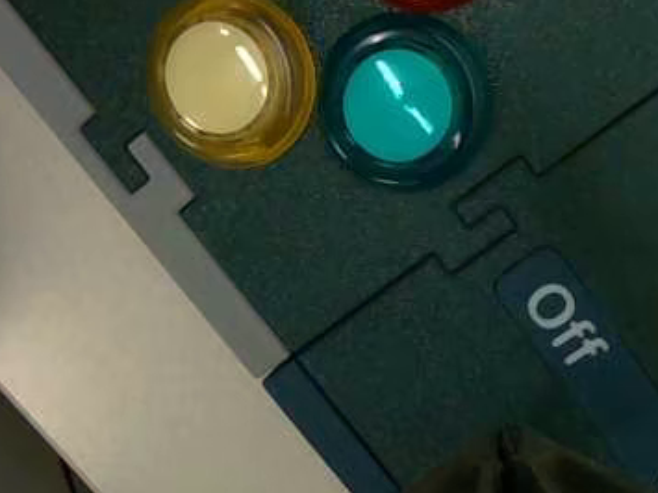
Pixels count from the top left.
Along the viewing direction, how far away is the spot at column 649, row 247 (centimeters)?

14.2 cm

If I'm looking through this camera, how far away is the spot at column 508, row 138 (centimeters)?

14.5 cm

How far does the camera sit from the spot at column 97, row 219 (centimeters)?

26.1 cm

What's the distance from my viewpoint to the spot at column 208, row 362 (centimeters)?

26.2 cm

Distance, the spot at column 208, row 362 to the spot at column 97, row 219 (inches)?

2.2 in

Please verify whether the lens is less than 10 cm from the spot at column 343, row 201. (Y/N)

N

